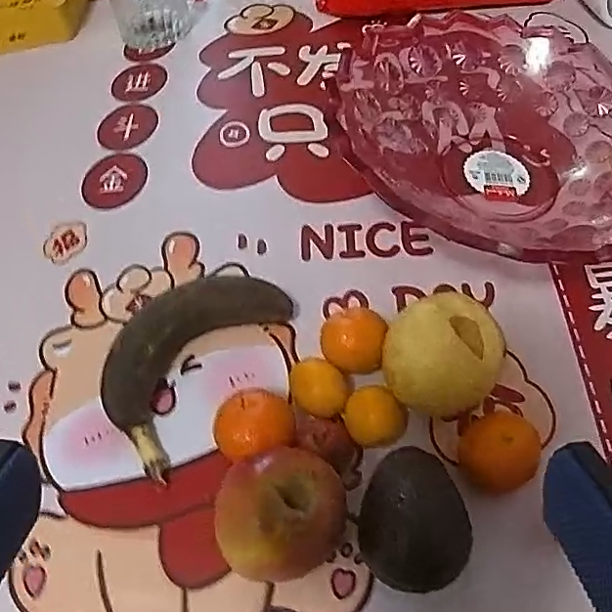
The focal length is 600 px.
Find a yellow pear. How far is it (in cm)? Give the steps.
Pixel: (443, 357)
Endpoints: (423, 411), (462, 294)
Span in the image = √((462 - 423)² + (411 - 294)²) = 123 px
Physical span ≈ 6.7 cm
Distance = focal length × physical span / span in the image = 600 × 6.7 / 123 = 32.7 cm
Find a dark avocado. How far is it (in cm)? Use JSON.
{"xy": [415, 534], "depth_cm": 25.5}
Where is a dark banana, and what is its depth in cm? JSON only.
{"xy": [177, 317], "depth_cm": 36.1}
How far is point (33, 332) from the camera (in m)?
0.387
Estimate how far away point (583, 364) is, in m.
0.354
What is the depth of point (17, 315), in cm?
39.7
